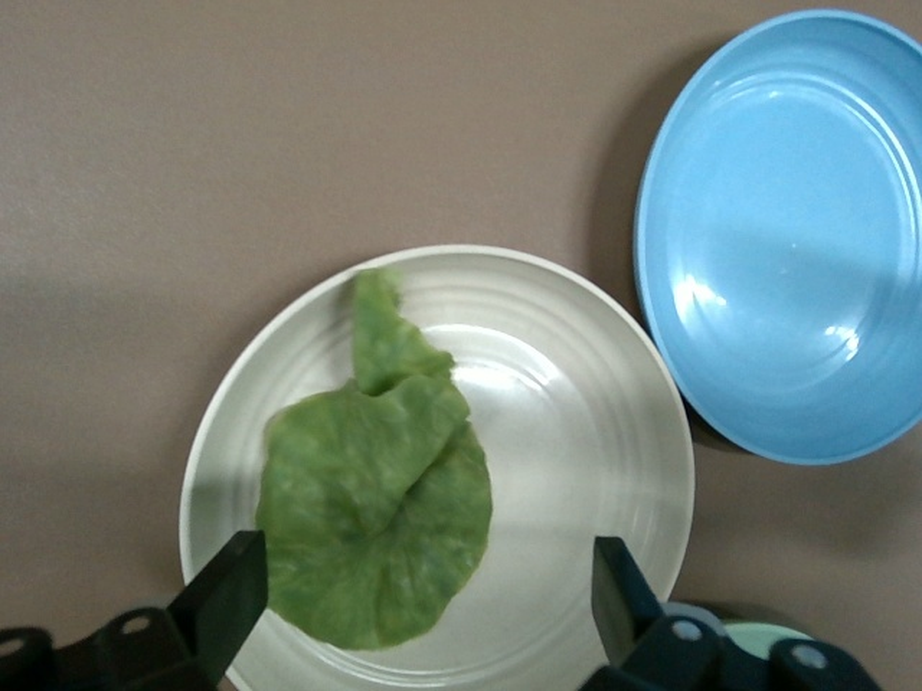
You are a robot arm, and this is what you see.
Query: What is the blue plate at (780, 258)'s position relative to the fingertips, in the tool frame?
Result: 15.9 cm right, 9.7 cm up and 10.8 cm forward
Query: Sideways distance, fingertips to the pale plate at (578, 416)?
Result: 5.8 cm right
Query: From the fingertips, how far forward (along the gripper axis) is the pale plate at (578, 416)?
Result: approximately 7.5 cm
Query: How far above or below the gripper's pointing line does the pale plate at (578, 416) sit in the in-hand camera?
Result: 2.8 cm up
